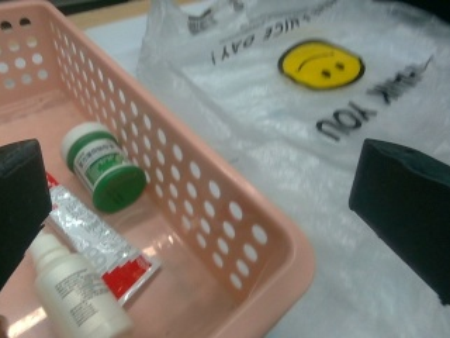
Let me know the depth of the small white bottle at (76,296). [cm] Answer in a sentence.
Its depth is about 14.8cm.
How far should the jaws open to grab the green-capped jar at (103,168), in cm? Tell me briefly.
Roughly 3.5cm.
What would a ruler say the green-capped jar at (103,168) is, lengthwise, in cm? Tell me briefly.
Roughly 6.5cm at its longest.
Farther one, the red-and-white tube at (97,238) or the pink perforated basket at (224,211)? Answer in a sentence.
The farther one is the red-and-white tube.
I'd like the distance from the camera to the green-capped jar at (103,168). [cm] Answer in a sentence.
It's roughly 19.4cm from the lens.
